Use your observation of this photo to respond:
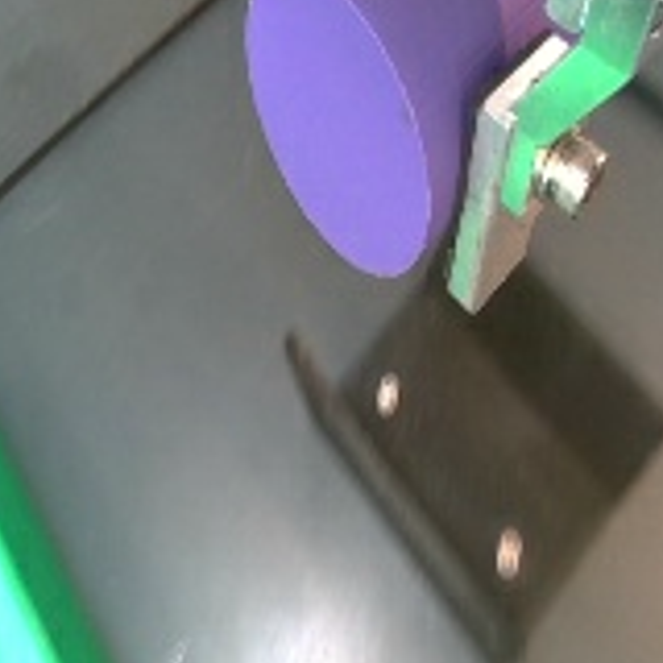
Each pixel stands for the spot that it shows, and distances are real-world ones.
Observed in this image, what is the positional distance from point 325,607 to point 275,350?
0.322 feet

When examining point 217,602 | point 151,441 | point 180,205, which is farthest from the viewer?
point 180,205

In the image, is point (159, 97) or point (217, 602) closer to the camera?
point (217, 602)

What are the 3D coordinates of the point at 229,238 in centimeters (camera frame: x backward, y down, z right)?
(-35.8, -3.9, -5.6)

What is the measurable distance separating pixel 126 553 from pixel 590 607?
0.695 feet

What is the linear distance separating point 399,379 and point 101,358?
15.8 cm

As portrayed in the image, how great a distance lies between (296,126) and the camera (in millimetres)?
137

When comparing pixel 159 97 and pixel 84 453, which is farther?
pixel 159 97

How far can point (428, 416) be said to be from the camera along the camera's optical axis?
30.5cm

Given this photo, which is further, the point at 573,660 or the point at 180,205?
the point at 180,205

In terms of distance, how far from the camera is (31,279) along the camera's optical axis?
36.6 cm

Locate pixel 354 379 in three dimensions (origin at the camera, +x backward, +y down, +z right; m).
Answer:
(-0.316, 0.017, 0.011)

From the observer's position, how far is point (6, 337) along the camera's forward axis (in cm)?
35.7

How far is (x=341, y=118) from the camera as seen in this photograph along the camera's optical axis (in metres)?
0.123

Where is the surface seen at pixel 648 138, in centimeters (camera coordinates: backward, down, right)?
(-34.2, -7.8, 17.1)

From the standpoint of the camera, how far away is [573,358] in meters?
0.287

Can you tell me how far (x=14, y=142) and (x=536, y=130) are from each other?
35.7cm

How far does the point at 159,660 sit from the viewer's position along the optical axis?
296mm

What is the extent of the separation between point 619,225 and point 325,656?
21.5 cm

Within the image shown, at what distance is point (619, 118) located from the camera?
1.142 feet

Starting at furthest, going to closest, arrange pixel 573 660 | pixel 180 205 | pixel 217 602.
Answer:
1. pixel 180 205
2. pixel 217 602
3. pixel 573 660

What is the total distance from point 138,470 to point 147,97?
17.5 cm

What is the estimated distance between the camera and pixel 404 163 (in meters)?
0.114
